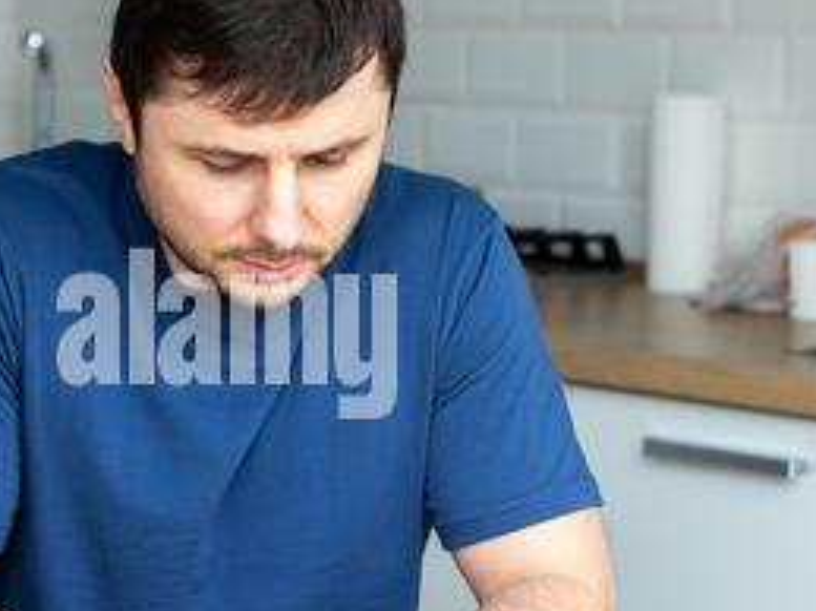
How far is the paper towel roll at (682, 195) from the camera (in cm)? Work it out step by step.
Edge pixels: (691, 94), (683, 296)
True size ≈ 26.4 cm
Size in pixels = √((691 − 683)² + (296 − 94)²) = 202 px
Focal length ≈ 2890 px
Depth = focal length × true size ÷ size in pixels = 2890 × 26.4 ÷ 202 = 377.7 cm
